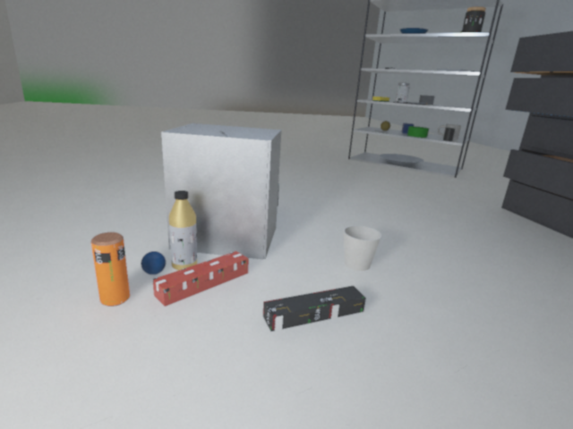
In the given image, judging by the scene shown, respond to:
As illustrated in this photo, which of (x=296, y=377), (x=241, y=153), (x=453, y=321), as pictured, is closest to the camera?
(x=296, y=377)

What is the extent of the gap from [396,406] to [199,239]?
0.567m

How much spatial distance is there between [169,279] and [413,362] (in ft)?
1.527

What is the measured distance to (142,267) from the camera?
742 mm

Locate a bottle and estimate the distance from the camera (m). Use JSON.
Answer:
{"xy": [183, 232], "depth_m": 0.757}

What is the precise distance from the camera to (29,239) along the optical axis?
88.7 centimetres

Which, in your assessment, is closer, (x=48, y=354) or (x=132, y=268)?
(x=48, y=354)

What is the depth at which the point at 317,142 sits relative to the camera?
2706 mm

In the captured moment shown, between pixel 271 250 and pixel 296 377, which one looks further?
pixel 271 250

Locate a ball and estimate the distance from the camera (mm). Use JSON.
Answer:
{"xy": [153, 263], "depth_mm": 738}

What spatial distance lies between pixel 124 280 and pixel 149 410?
0.266m

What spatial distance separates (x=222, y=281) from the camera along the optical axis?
29.35 inches

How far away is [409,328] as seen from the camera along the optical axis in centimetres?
64.7

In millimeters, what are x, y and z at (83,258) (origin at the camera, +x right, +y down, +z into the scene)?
(-475, 104, 811)

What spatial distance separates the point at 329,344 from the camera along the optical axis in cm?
59.3

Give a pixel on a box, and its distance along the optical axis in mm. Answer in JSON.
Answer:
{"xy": [312, 307], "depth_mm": 630}

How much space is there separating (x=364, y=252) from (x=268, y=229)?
0.787 ft

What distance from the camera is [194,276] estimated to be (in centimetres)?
69.4

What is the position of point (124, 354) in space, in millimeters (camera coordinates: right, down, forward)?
(-255, 220, 543)

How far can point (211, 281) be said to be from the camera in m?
0.723
